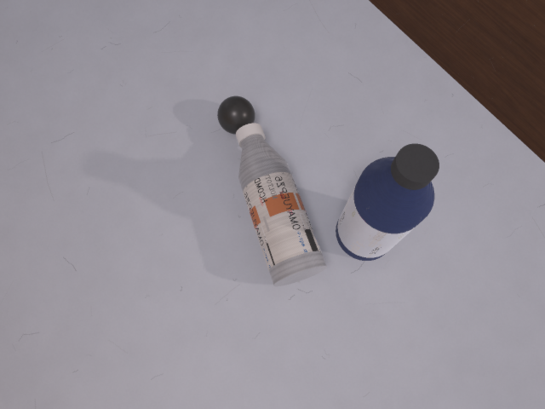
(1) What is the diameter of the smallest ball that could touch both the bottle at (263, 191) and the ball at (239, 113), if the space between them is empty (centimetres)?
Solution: 0.6
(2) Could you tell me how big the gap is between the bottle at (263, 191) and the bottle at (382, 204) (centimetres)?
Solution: 2.6
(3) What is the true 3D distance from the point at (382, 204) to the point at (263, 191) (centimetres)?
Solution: 12.8
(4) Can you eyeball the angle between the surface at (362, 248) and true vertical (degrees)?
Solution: 0
